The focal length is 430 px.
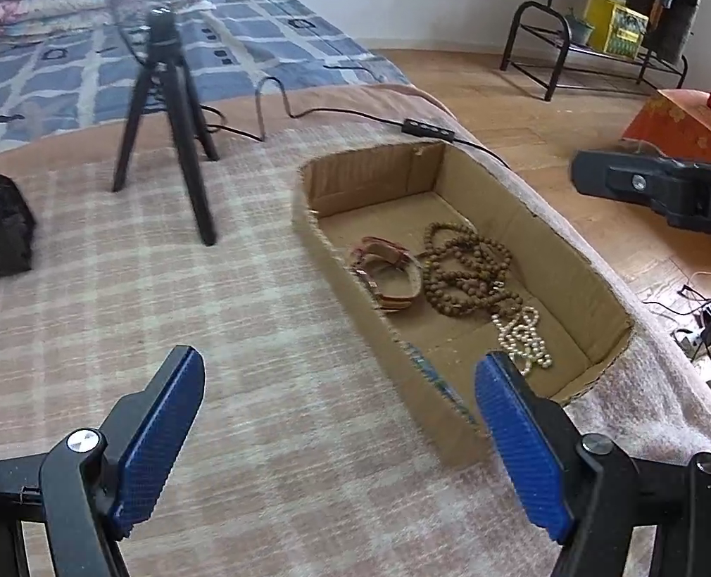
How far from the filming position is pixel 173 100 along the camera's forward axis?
306 mm

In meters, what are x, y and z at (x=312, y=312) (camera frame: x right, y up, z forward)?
(-0.032, -0.019, 0.330)

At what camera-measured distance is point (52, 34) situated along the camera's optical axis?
2.399 feet

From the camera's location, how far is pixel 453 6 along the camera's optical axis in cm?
167.5

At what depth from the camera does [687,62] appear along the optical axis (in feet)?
6.426

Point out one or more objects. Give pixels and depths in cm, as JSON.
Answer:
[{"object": "box", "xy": [605, 300], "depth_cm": 30.0}, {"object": "watch", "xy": [388, 276], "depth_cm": 35.6}]

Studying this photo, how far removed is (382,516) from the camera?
0.237 metres

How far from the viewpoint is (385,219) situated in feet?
1.321

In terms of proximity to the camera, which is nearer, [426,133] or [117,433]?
[117,433]

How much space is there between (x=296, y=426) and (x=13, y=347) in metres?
0.227

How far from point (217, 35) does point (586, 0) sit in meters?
1.876

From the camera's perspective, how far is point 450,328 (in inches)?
13.01

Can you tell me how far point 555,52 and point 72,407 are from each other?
2575 mm

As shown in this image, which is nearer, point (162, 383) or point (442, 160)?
point (162, 383)

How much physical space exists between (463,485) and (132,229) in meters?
0.344

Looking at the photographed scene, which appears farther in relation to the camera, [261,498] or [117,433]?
[261,498]

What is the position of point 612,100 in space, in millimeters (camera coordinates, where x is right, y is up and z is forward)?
(1377, 944, 1850)

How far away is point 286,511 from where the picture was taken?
0.758ft
